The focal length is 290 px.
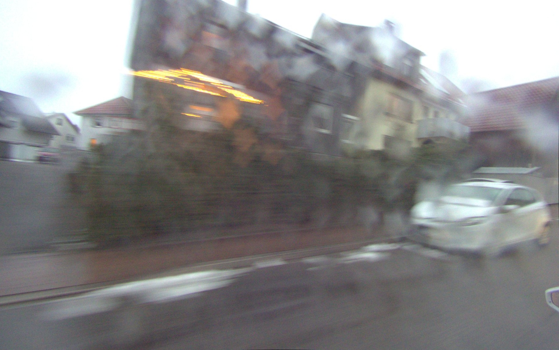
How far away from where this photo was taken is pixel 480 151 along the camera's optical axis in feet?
62.7

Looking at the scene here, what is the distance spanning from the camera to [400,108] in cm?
990

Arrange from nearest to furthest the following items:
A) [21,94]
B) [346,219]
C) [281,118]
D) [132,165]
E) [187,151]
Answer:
[132,165] → [187,151] → [346,219] → [281,118] → [21,94]

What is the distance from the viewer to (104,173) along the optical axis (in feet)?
16.5

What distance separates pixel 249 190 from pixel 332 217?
2.80m

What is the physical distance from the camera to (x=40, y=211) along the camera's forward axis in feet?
22.5

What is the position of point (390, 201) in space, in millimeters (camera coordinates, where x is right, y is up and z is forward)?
(3441, -748, 9058)

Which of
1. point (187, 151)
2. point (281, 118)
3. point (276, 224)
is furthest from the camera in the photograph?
point (281, 118)

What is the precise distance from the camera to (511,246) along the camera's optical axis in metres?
6.33

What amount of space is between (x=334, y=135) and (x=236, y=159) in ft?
23.8

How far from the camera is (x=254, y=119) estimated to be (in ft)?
23.0

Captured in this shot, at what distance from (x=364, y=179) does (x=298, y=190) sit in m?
2.32

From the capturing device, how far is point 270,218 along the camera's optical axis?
22.5ft

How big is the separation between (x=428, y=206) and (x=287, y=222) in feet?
10.5

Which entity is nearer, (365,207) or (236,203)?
(236,203)

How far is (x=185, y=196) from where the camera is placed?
5653 mm

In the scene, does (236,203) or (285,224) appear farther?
(285,224)

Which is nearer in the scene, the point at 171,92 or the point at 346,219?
the point at 171,92

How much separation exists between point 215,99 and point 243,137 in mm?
1043

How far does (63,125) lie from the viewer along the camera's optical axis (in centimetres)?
5507

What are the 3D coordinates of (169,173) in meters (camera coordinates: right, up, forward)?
(-2.21, 0.07, 5.64)

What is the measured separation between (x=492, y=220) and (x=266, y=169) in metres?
4.77

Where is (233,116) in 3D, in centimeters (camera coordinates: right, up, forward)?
(-114, 135, 672)
